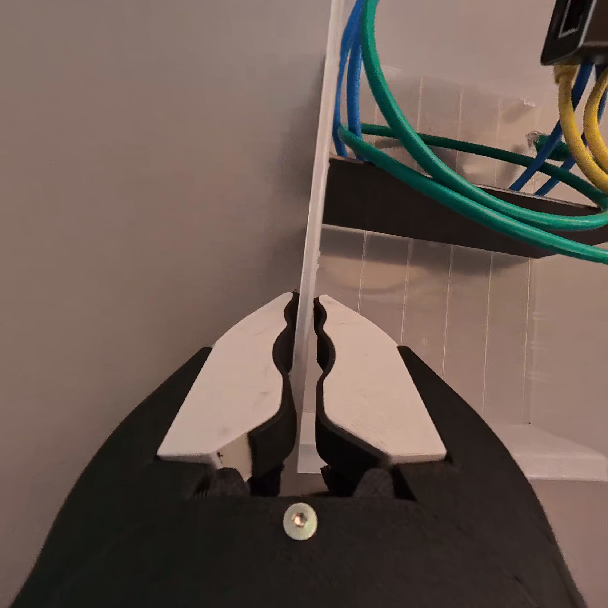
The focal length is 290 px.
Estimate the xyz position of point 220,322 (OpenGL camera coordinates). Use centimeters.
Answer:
(-5.5, -1.3, -19.4)

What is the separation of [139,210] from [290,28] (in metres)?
0.172

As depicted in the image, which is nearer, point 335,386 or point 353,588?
point 353,588

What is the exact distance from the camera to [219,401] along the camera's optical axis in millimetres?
76

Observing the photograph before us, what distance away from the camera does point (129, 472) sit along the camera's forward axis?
6.0 cm

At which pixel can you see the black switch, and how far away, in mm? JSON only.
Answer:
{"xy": [602, 18], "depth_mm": 120}

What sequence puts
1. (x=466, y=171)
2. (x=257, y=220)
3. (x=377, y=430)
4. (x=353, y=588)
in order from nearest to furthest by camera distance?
1. (x=353, y=588)
2. (x=377, y=430)
3. (x=257, y=220)
4. (x=466, y=171)

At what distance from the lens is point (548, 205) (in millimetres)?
152

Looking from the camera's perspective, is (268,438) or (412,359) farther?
(412,359)

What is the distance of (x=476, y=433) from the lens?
0.066 metres

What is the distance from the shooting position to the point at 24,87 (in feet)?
0.630

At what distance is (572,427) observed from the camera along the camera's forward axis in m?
0.222

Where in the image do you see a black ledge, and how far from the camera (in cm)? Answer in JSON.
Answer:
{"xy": [394, 210], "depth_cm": 17.4}

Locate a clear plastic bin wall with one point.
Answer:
[324,150]

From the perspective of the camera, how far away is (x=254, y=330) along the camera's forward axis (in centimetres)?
10.3

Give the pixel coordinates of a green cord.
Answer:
(451, 191)

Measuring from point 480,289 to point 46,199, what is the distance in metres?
0.302

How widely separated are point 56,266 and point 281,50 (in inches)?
8.36

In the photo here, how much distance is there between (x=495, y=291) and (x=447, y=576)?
0.230 m

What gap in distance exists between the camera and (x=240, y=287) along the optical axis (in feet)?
0.650

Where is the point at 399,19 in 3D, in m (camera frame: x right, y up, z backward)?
(0.075, 0.220, -0.238)
